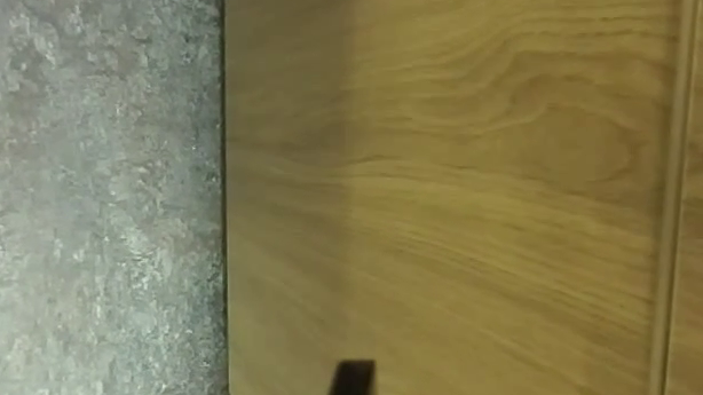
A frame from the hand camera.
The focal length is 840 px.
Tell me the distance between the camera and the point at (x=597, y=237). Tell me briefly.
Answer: About 259 mm.
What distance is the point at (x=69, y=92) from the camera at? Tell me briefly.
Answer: I'd say 835 mm.
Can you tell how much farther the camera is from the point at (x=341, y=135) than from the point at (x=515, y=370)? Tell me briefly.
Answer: Close to 182 mm.
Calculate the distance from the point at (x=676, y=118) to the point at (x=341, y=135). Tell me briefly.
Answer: Estimated: 276 mm.
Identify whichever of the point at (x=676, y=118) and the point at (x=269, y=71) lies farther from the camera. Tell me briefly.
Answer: The point at (x=269, y=71) is more distant.
